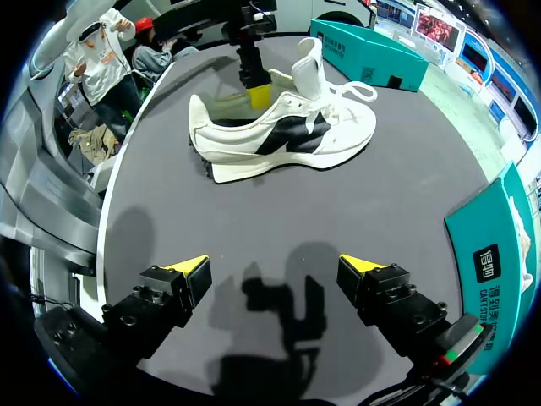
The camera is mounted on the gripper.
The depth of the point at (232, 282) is 0.19m.
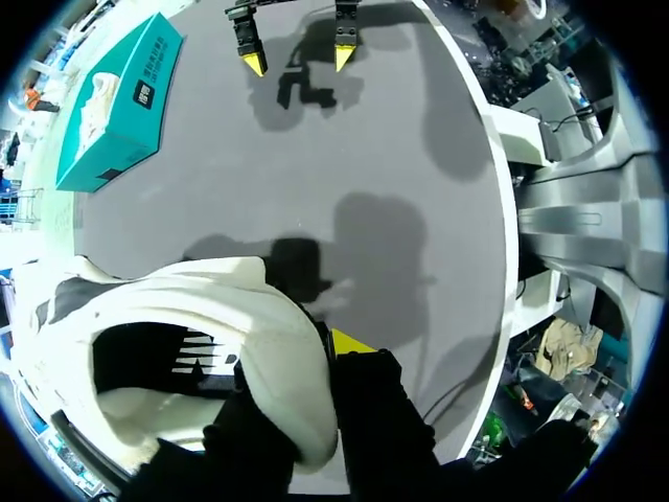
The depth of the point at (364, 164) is 0.30m.
